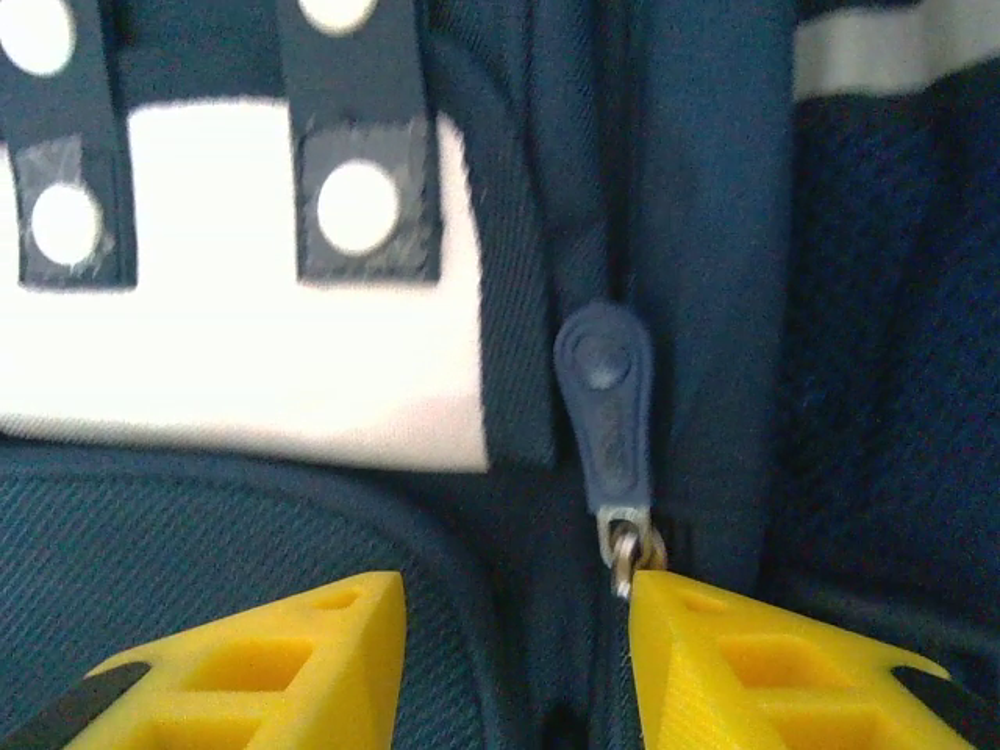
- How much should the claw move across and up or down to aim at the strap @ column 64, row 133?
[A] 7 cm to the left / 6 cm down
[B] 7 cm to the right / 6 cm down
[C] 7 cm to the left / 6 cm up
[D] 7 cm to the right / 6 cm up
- C
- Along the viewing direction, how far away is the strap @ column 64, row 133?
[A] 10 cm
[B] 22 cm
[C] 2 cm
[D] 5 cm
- A
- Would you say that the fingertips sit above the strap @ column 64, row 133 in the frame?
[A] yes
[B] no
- B
